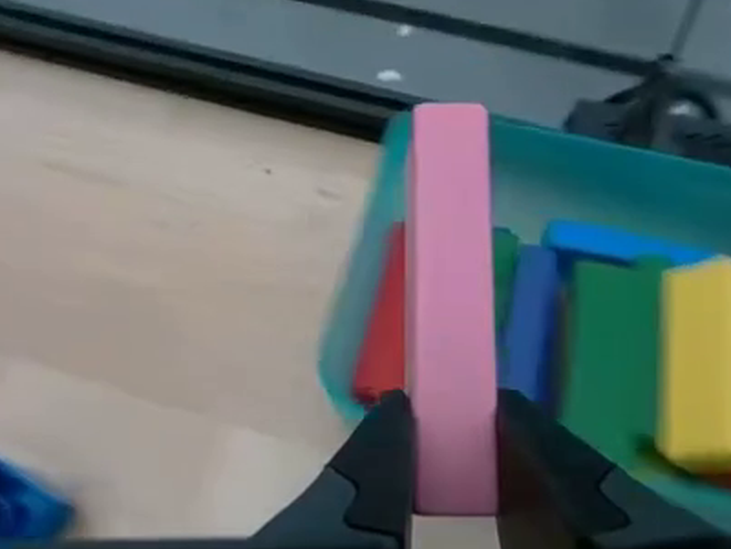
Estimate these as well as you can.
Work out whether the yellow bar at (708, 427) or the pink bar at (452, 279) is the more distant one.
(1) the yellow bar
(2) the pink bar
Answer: (1) the yellow bar
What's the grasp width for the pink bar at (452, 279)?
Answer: 1.5 cm
